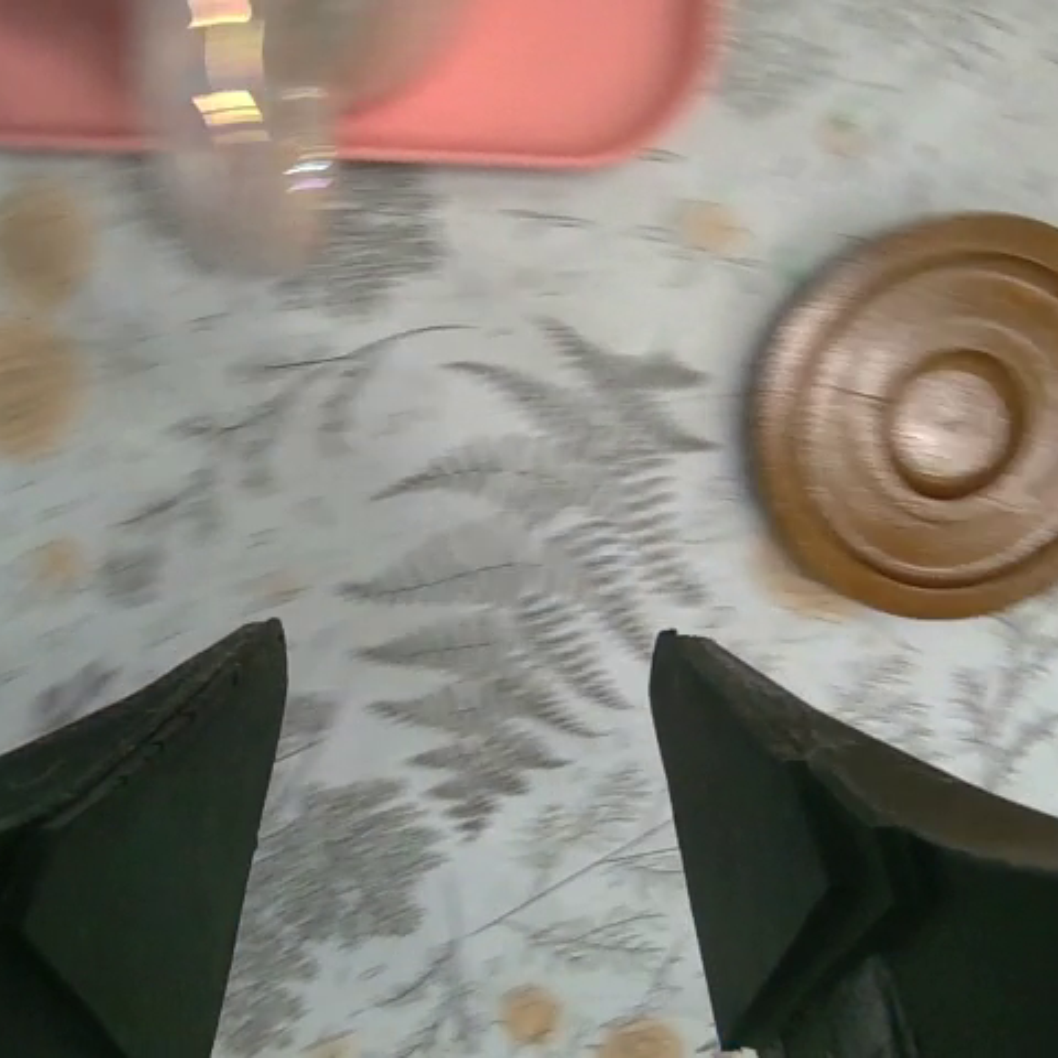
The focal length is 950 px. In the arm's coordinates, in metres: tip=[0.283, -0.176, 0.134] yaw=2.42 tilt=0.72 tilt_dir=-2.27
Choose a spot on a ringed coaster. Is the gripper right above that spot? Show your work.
Ringed coaster: at (953, 411)
Going straight down, the gripper lands at: (482, 535)
Offset right in the image ≈ 0.131 m
Offset up in the image ≈ 0.036 m
Image right, in the arm's axes = (cos(yaw), sin(yaw)) = (cos(2.42), sin(2.42)) = (-0.751, 0.661)
Image up, in the arm's axes = (-sin(yaw), cos(yaw)) = (-0.661, -0.751)
Move = offset right · image right + offset up · image up = 0.131 · (-0.751, 0.661) + 0.036 · (-0.661, -0.751) = (-0.122, 0.060) m
Goal = tip + move = (0.283, -0.176) + (-0.122, 0.060) = (0.161, -0.116) m
Length of the move = √((-0.122)² + 0.060²) = 0.136 m
Lined up (within 0.02 m)? 0.136 ≥ 0.02, so no
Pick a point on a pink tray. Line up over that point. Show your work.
Pink tray: at (534, 91)
Going straight down, the gripper lands at: (482, 535)
Offset right in the image ≈ 0.013 m
Offset up in the image ≈ 0.120 m
Image right, in the arm's axes = (cos(yaw), sin(yaw)) = (cos(2.42), sin(2.42)) = (-0.751, 0.661)
Image up, in the arm's axes = (-sin(yaw), cos(yaw)) = (-0.661, -0.751)
Move = offset right · image right + offset up · image up = 0.013 · (-0.751, 0.661) + 0.120 · (-0.661, -0.751) = (-0.089, -0.082) m
Goal = tip + move = (0.283, -0.176) + (-0.089, -0.082) = (0.194, -0.258) m
Length of the move = √((-0.089)² + (-0.082)²) = 0.121 m
Already lined up (within 0.02 m)? 0.121 ≥ 0.02, so no
